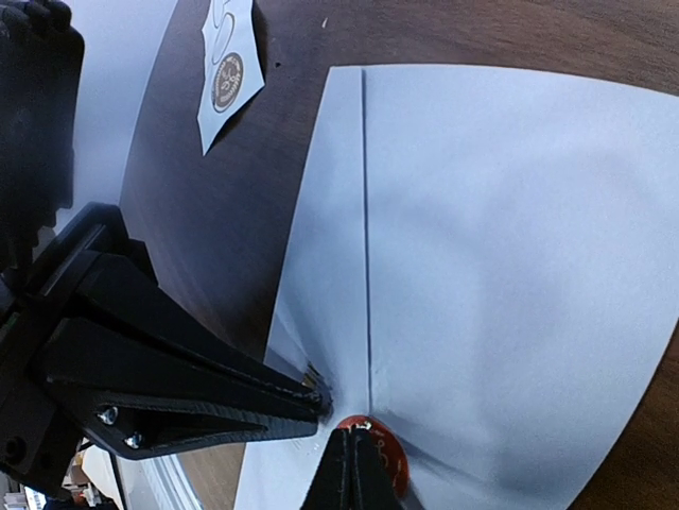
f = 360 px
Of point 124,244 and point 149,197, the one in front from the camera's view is point 124,244.
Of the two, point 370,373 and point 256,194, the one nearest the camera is point 370,373.
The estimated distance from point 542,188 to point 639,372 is 4.2 centimeters.
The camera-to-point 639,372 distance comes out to 4.9 centimeters.
